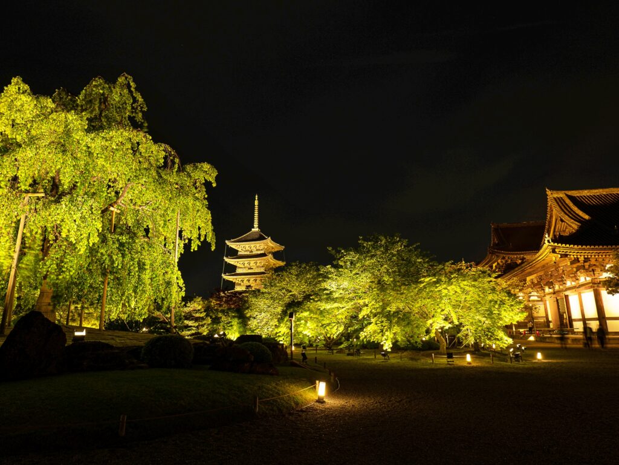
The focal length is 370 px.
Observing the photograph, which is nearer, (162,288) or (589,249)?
(162,288)

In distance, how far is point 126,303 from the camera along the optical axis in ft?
38.3

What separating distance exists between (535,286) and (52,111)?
1254 inches

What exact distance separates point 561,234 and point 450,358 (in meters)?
16.5

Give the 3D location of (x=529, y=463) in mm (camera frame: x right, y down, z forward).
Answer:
(2679, 2811, 4559)

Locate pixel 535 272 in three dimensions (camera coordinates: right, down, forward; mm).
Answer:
(16358, 2869, 27094)

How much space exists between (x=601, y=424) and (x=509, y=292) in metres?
13.9

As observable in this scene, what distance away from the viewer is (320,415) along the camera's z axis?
283 inches

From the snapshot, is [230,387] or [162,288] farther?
[162,288]

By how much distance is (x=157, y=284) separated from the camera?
11516mm

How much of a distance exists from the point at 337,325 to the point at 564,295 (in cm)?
1719

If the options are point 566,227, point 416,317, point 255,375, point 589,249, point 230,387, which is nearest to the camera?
point 230,387

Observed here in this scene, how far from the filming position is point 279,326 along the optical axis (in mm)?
25406

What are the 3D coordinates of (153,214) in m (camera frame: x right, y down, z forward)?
(-5.06, -0.60, 12.11)

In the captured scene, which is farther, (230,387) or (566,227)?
(566,227)

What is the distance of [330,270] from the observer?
70.8 feet

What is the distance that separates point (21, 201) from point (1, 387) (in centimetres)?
524

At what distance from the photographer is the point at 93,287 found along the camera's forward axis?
1127cm

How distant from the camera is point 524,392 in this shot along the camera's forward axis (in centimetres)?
893

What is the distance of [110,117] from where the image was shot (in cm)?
1261

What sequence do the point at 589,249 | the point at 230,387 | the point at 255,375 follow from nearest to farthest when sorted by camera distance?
the point at 230,387 → the point at 255,375 → the point at 589,249

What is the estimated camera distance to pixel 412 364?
15.6m

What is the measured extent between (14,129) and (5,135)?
5.75 ft
